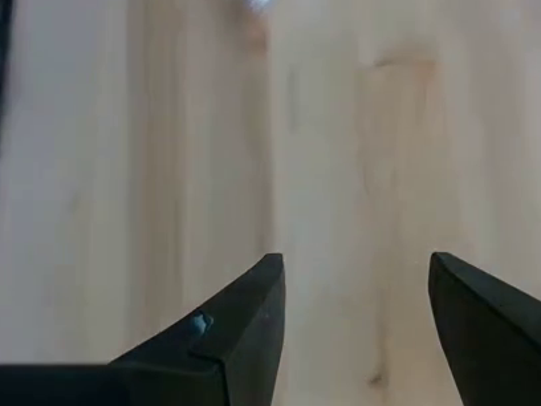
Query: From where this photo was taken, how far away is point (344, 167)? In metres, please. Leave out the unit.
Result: 0.208
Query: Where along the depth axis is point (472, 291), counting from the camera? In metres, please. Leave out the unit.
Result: 0.079
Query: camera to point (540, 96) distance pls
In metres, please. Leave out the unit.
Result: 0.202
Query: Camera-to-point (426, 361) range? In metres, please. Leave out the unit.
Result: 0.183
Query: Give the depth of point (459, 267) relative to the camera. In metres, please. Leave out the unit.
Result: 0.092
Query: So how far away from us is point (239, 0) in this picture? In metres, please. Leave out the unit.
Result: 0.239
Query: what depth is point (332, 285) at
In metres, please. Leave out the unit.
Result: 0.196
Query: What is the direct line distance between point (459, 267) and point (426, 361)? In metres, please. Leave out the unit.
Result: 0.109
